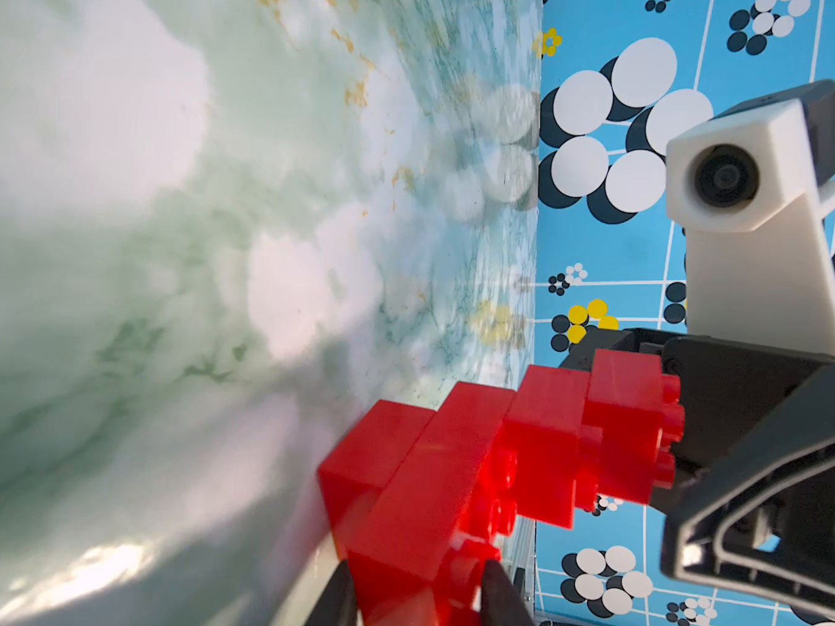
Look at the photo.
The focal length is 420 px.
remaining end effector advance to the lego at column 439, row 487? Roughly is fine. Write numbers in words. one centimetre
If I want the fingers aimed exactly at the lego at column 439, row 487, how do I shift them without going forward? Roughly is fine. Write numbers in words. one centimetre to the right / two centimetres up
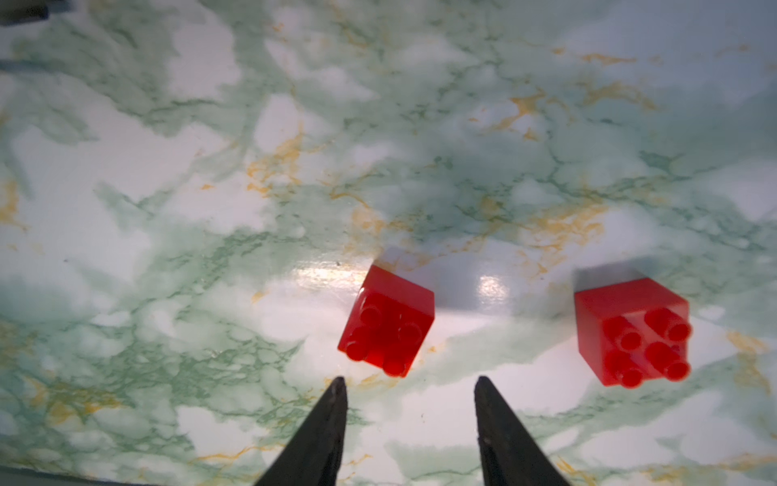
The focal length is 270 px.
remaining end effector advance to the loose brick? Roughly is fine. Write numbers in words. two centimetres
